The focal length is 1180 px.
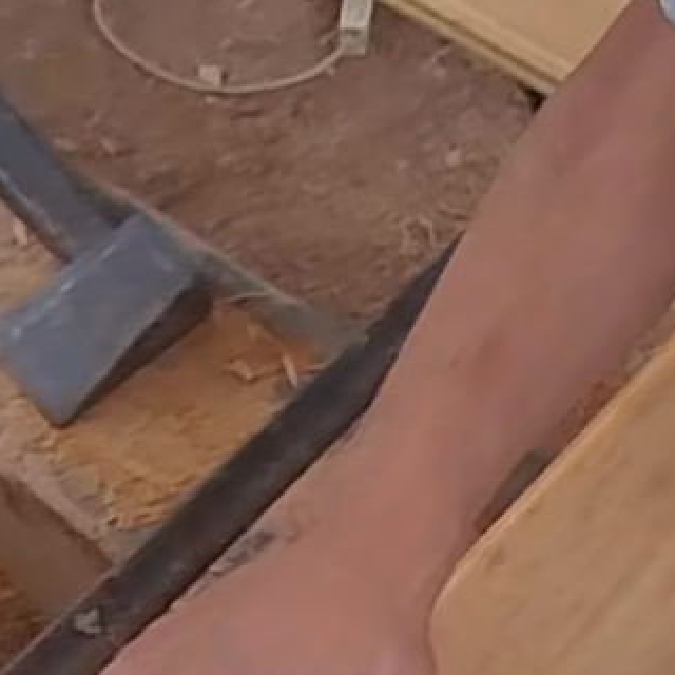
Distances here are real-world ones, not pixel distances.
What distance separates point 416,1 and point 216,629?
542 millimetres

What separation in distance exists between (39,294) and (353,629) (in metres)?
0.361

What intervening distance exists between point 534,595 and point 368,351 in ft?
0.460

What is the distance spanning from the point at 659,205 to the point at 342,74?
1.391 m

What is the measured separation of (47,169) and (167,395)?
6.41 inches

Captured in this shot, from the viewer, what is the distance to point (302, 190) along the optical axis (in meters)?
1.601

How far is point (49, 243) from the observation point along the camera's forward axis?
0.651 m

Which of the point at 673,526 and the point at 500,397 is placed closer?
the point at 500,397

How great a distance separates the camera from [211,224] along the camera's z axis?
1553 millimetres

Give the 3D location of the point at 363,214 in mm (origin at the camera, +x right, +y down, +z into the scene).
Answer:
(35, -161, 1592)

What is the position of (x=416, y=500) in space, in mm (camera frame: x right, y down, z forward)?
(23, 48, 346)

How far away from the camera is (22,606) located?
87.0 cm

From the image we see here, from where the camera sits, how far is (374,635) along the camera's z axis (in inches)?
12.85

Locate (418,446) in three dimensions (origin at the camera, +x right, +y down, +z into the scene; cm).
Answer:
(2.5, 3.3, 35.5)

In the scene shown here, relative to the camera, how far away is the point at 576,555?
1.698 ft

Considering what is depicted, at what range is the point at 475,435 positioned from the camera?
35.6 centimetres

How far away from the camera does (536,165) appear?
0.398 meters

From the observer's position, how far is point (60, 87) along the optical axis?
5.462 ft

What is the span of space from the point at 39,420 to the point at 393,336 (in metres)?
0.186
